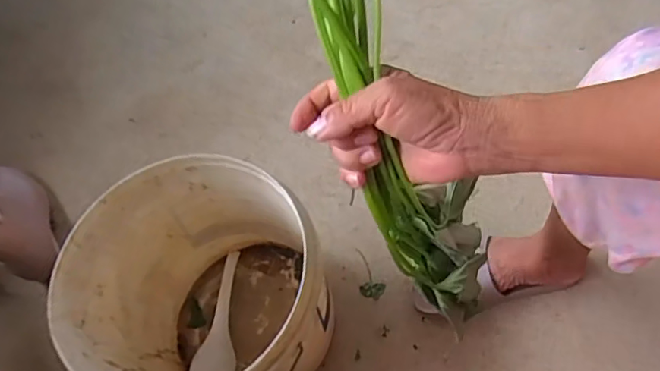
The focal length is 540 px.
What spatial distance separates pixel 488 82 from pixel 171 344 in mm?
628

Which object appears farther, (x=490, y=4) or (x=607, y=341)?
(x=490, y=4)

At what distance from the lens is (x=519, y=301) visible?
0.72 m

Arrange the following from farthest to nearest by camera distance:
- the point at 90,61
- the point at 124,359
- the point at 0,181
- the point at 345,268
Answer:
the point at 90,61 > the point at 0,181 > the point at 345,268 > the point at 124,359

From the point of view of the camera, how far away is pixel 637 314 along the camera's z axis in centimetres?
68.5

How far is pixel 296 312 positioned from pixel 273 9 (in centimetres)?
67.8

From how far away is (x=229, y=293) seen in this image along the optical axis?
79.8cm

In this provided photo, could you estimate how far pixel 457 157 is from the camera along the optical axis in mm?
316

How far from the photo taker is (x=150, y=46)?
3.408 feet

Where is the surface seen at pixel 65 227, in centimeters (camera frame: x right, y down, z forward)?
(-41.0, 6.6, 90.5)

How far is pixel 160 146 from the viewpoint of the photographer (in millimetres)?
926

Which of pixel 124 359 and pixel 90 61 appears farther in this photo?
pixel 90 61

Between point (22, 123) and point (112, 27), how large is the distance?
0.24 meters

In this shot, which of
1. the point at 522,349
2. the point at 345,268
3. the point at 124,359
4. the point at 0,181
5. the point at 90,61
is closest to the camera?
the point at 124,359

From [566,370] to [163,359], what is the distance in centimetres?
52.1

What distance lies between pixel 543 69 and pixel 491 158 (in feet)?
2.07

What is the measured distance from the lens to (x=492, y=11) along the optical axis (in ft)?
3.05

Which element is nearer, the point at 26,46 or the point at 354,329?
the point at 354,329

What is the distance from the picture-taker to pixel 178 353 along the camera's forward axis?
2.492 feet

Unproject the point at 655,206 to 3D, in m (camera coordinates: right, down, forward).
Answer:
(0.241, 0.016, 0.372)

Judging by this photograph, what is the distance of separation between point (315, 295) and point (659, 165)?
13.45 inches

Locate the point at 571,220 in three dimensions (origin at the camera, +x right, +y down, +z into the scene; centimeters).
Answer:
(22.6, 3.3, 48.0)

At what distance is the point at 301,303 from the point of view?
52.9 centimetres
